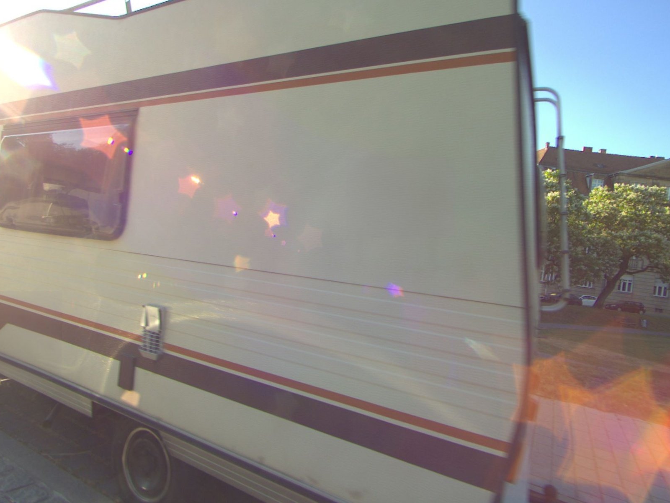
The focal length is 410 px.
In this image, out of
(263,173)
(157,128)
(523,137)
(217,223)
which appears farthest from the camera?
(157,128)

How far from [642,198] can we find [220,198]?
40.5m

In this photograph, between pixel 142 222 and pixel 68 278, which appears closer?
pixel 142 222

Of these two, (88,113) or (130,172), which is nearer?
(130,172)

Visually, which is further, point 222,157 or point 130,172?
point 130,172

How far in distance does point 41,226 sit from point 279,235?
1.70 meters

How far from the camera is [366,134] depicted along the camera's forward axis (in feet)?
4.06

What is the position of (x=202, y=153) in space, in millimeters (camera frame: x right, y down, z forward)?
(-603, -426, 1853)

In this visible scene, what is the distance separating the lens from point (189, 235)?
6.06 ft

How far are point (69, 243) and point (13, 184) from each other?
0.96 meters

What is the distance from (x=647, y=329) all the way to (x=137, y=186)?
42.1 metres

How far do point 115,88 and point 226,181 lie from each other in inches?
37.2

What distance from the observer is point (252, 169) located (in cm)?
161

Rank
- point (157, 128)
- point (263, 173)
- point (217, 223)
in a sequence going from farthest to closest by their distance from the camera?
point (157, 128)
point (217, 223)
point (263, 173)

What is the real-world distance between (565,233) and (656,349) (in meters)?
23.8

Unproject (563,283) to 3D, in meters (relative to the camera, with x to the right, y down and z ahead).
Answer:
(1.54, 0.21, 2.87)

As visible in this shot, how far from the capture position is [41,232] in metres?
2.45

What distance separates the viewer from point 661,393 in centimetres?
586

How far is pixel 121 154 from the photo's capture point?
2.22 meters

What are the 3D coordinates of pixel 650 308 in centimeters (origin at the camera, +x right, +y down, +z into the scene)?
(4127, 723, 5634)

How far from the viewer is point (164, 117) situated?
1.96 m

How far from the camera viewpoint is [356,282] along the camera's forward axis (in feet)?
4.91

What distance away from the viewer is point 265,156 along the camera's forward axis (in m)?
1.57
